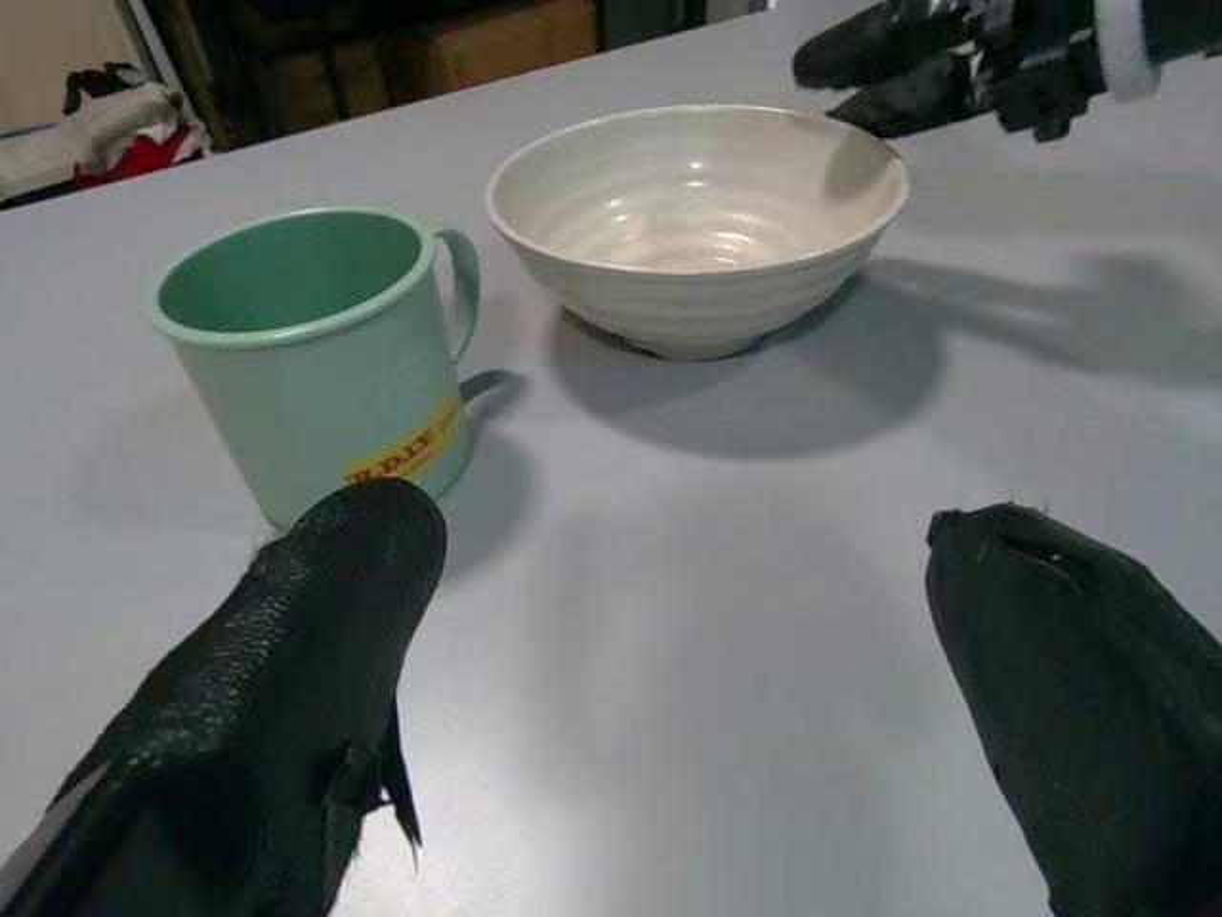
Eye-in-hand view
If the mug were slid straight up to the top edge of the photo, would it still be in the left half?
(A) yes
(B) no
A
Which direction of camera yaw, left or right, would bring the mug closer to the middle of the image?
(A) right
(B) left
B
